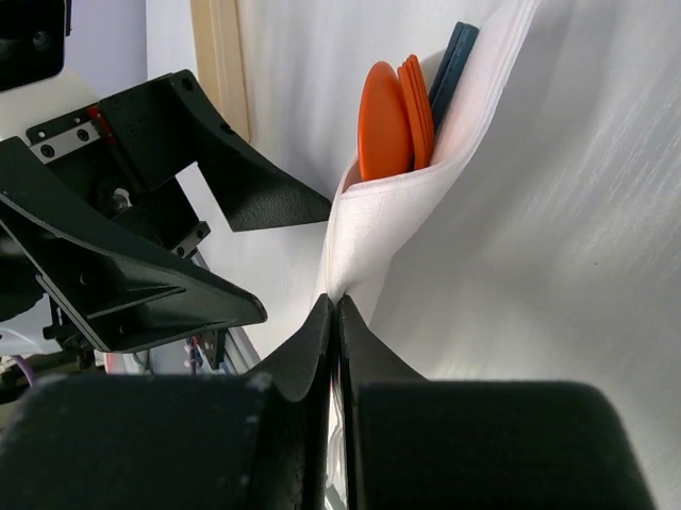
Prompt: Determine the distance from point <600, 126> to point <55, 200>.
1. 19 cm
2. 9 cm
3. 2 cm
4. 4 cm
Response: 1.

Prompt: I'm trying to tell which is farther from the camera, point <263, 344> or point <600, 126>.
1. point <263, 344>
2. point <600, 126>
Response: 1.

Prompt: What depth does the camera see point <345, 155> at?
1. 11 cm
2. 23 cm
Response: 2.

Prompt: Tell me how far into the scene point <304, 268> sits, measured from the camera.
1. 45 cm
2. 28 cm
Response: 2.

